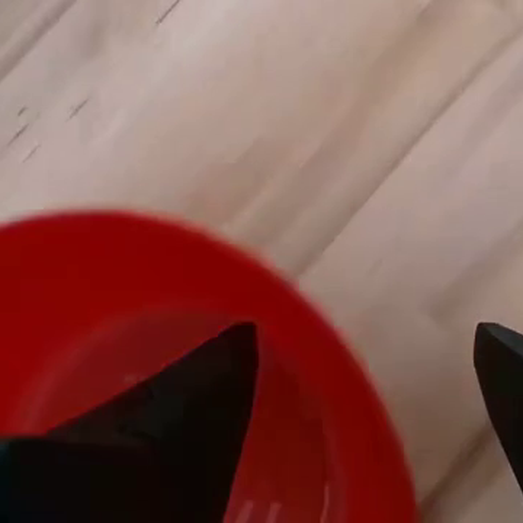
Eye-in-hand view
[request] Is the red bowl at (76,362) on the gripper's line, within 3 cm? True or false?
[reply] false
